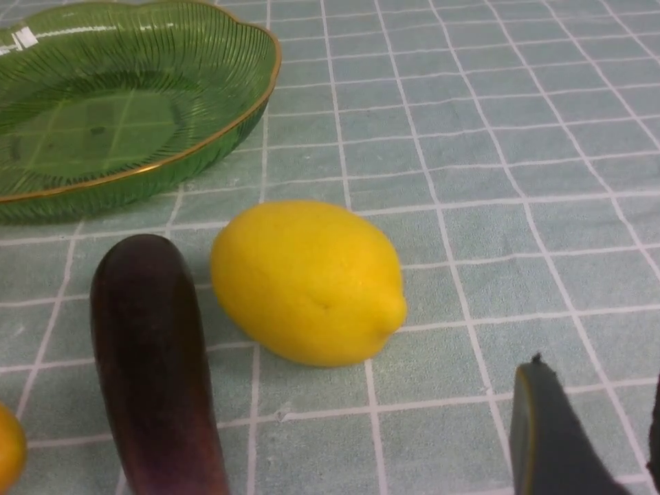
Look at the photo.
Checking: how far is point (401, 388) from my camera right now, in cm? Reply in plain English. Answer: In camera coordinates, point (401, 388) has a depth of 26.1 centimetres.
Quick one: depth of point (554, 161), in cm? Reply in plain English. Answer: The distance between the lens and point (554, 161) is 36.7 centimetres.
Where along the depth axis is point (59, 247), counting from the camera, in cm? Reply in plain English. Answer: The z-distance from the camera to point (59, 247) is 34.5 centimetres.
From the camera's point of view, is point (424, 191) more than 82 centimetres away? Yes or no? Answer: No.
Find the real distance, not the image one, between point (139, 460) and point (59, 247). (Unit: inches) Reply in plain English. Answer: Point (139, 460) and point (59, 247) are 6.9 inches apart.
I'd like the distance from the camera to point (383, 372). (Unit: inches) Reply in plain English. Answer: Point (383, 372) is at a depth of 10.6 inches.
